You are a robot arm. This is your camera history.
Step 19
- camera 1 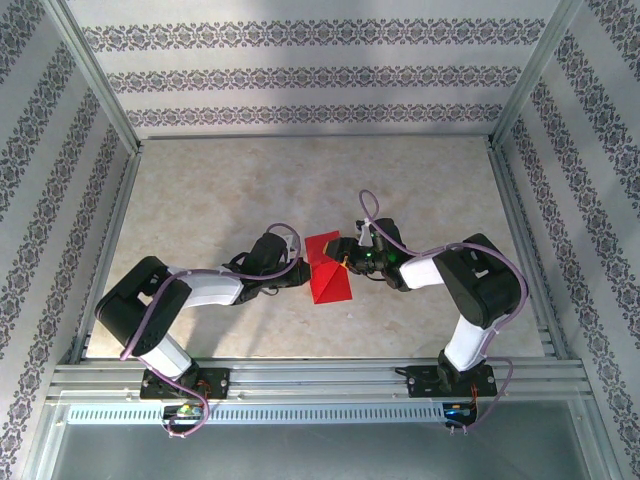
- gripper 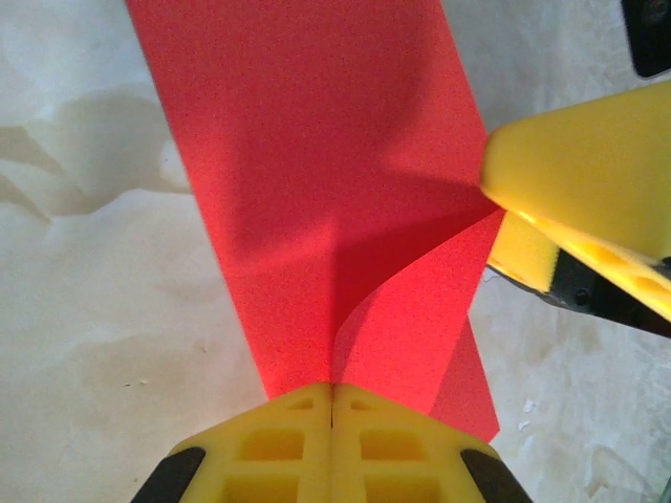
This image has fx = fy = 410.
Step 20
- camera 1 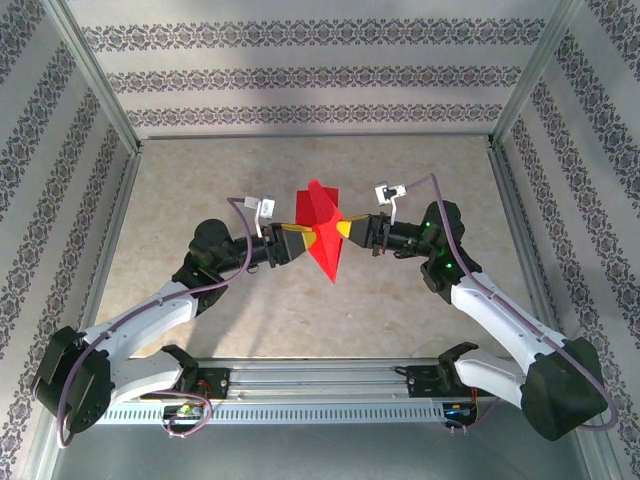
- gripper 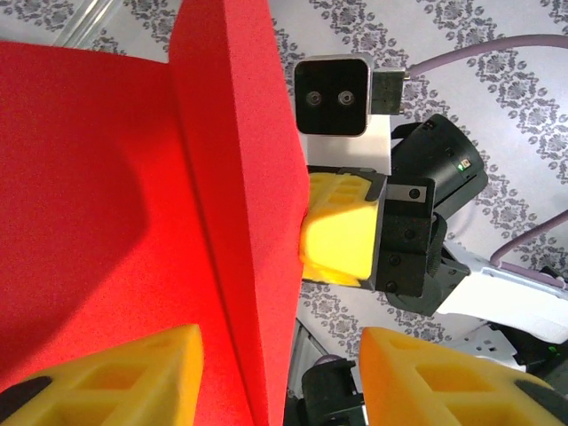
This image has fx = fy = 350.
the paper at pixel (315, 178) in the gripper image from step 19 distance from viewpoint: 13 centimeters
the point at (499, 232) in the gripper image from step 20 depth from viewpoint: 65 centimeters
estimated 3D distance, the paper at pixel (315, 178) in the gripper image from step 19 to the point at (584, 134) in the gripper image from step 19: 8 centimeters
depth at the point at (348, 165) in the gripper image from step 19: 14 centimeters
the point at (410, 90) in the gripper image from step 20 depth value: 63 centimeters
